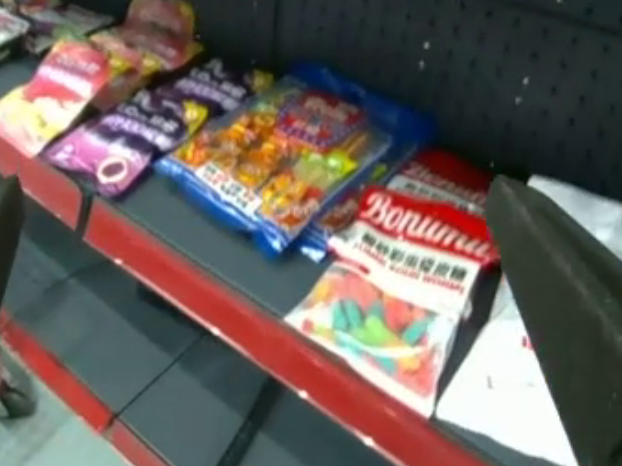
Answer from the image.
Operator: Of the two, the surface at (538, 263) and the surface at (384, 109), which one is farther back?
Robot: surface at (384, 109)
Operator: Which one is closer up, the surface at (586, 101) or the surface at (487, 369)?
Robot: surface at (487, 369)
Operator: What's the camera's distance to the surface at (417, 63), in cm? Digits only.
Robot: 63.0
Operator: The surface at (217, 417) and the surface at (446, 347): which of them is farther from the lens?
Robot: surface at (217, 417)
